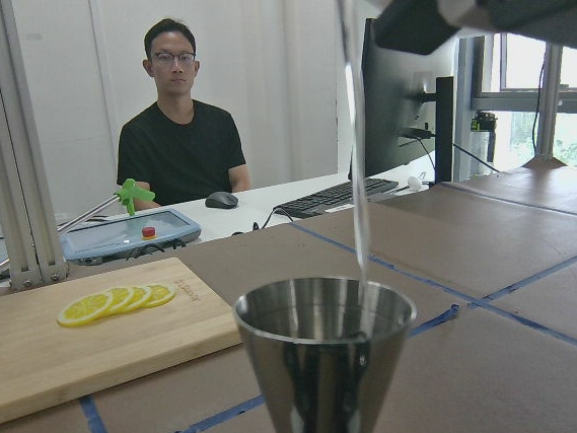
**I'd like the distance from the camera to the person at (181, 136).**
1.753 m, roughly.

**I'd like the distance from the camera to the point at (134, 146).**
1.694 m, roughly.

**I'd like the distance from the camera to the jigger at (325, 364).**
0.114 m, roughly.

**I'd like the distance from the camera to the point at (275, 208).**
1.293 m, roughly.

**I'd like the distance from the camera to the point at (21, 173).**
0.577 m, roughly.

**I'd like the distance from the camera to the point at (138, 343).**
0.439 m, roughly.

